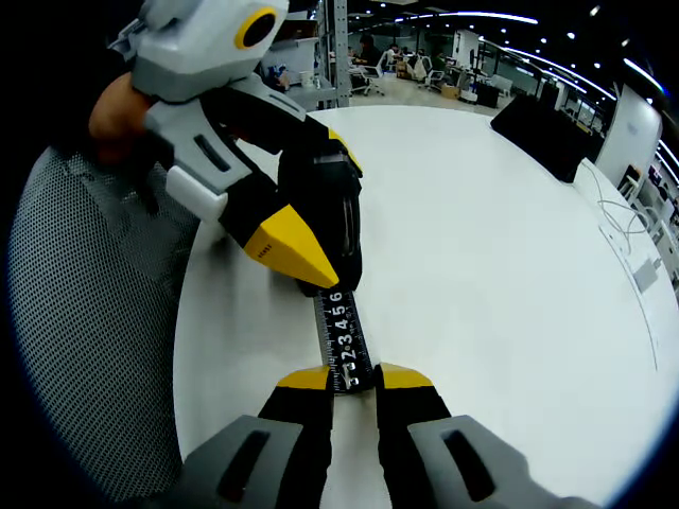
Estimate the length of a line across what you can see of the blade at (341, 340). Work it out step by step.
Physical span: about 2.5 cm
Edges: (322, 346), (363, 335)
Span in pixels = sqrt((363 - 322)^2 + (346 - 335)^2) = 42 px
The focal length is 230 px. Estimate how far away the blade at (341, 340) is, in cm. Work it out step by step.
Distance = focal length * physical span / span in pixels = 230 * 2.5 / 42 = 13.7 cm
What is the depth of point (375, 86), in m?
2.89
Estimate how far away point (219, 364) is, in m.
0.13
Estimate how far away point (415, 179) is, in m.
0.24
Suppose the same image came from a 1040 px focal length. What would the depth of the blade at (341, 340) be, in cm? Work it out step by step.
Distance = focal length * physical span / span in pixels = 1040 * 2.5 / 42 = 61.9 cm
